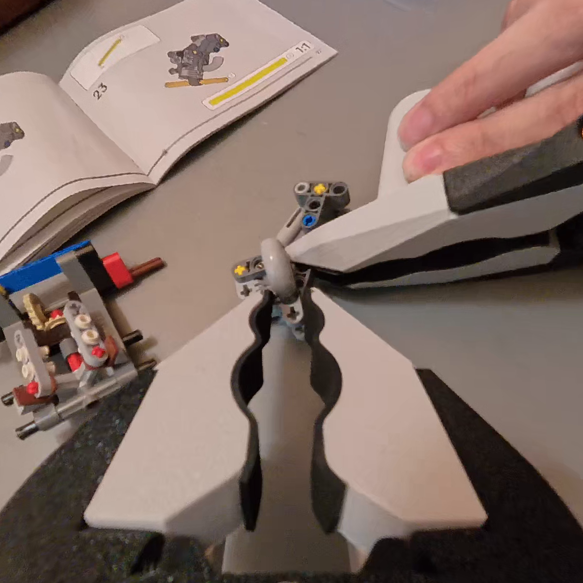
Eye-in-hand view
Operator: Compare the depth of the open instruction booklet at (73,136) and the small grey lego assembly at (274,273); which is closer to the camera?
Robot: small grey lego assembly
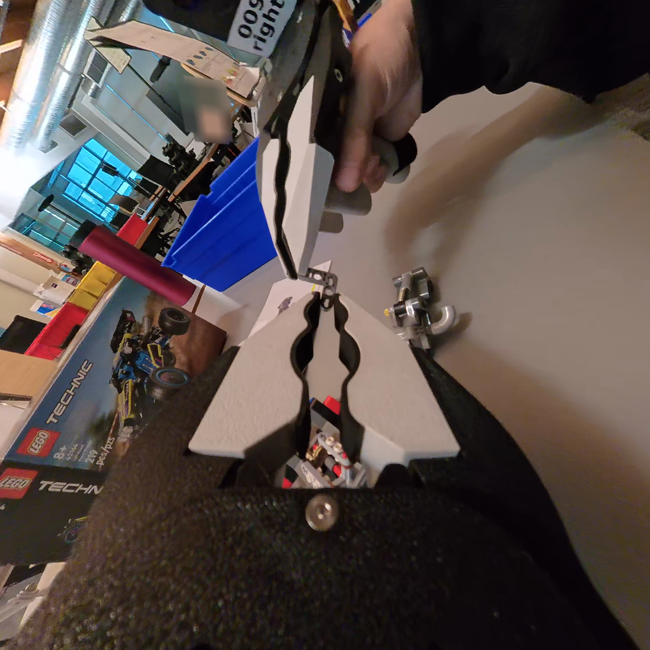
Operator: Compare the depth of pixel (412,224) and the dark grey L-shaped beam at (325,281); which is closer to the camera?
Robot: dark grey L-shaped beam at (325,281)
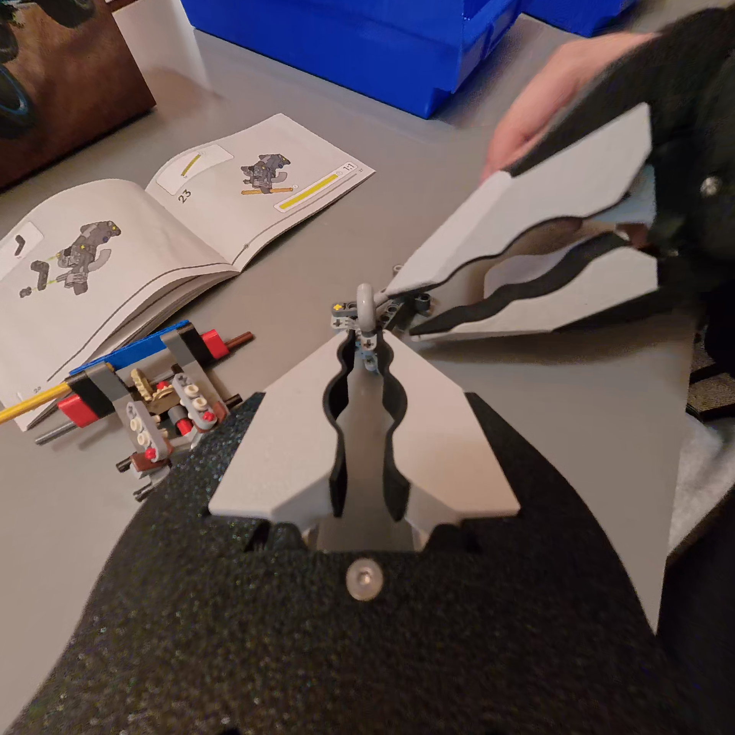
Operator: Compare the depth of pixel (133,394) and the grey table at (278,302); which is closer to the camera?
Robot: pixel (133,394)
